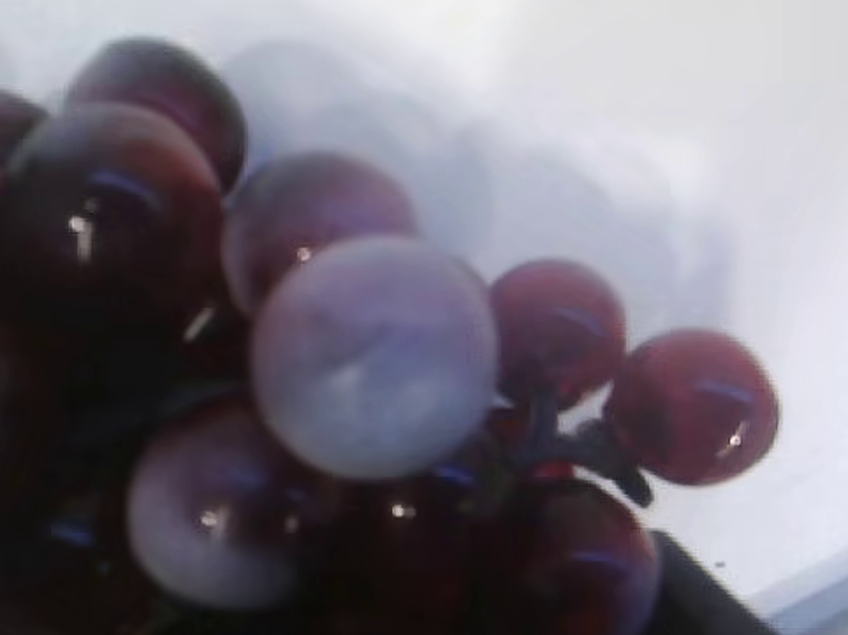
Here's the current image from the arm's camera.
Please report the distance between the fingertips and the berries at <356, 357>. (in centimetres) roughly 5.9 centimetres
